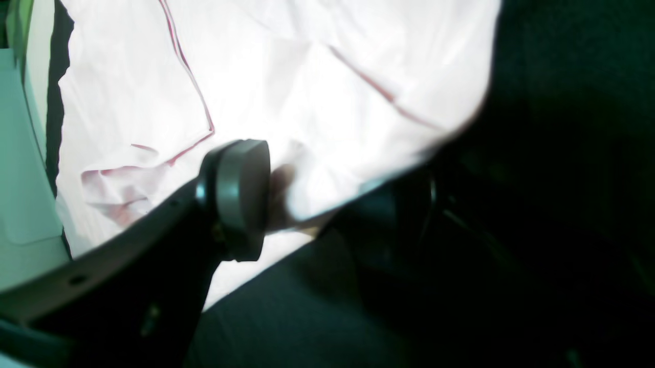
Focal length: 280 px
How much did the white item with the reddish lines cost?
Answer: I can't tell its price from the photo.
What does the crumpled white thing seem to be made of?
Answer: Soft fabric
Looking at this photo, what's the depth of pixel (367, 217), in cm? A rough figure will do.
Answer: 10 centimeters
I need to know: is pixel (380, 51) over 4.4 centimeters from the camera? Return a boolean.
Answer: True
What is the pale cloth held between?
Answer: Two dark gripper fingers
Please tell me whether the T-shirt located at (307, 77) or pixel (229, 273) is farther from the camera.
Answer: Pixel (229, 273)
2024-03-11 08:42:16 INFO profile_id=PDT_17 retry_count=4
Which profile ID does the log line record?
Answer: PDT_17
